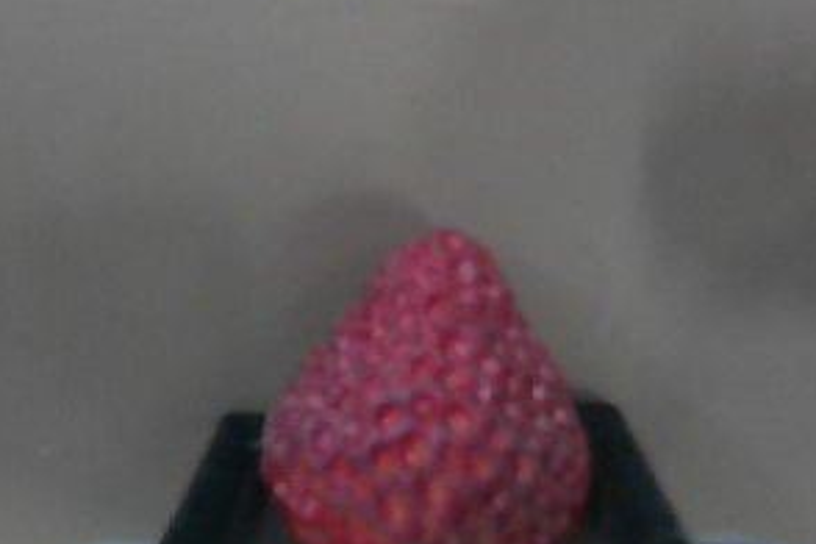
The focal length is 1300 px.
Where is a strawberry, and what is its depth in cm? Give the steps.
Location: (426, 456)
Edge pixels: (288, 532), (558, 373)
Span in pixels = sqrt((558 - 288)^2 + (532 - 373)^2) = 313 px
Actual span: about 3.1 cm
Depth = focal length * actual span / span in pixels = 1300 * 3.1 / 313 = 12.9 cm
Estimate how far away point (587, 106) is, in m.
0.133
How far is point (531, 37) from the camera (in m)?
0.130
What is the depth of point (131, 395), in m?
0.146
